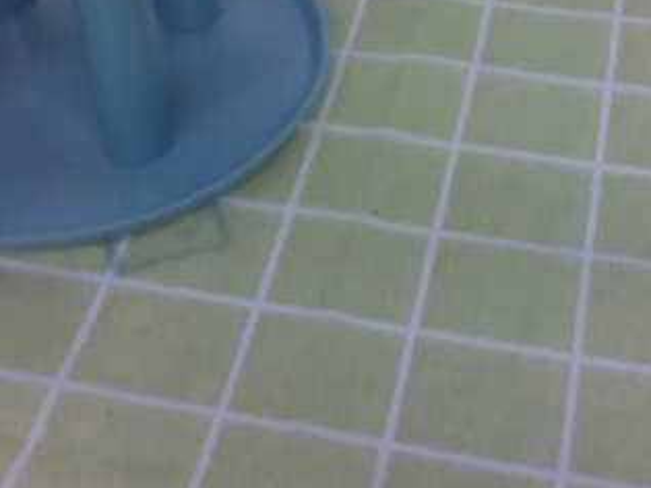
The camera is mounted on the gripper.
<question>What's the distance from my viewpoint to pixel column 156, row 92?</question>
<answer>16.1in</answer>
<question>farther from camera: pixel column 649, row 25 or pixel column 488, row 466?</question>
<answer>pixel column 649, row 25</answer>
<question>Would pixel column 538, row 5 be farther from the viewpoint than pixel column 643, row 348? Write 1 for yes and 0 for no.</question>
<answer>1</answer>
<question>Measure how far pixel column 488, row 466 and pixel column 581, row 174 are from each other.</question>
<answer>4.7in</answer>
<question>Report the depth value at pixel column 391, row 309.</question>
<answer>15.2in</answer>
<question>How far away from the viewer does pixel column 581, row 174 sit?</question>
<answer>16.6in</answer>
